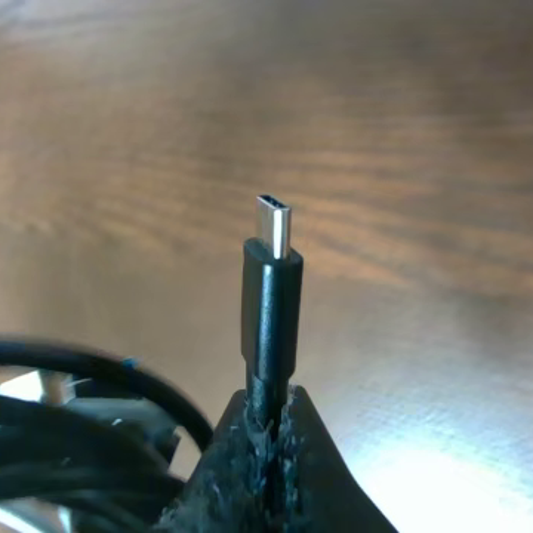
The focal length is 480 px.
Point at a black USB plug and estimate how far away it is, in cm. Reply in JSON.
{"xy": [273, 264], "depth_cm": 8.7}
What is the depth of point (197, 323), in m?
0.33
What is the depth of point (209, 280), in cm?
32.9
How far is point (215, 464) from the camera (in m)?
0.07
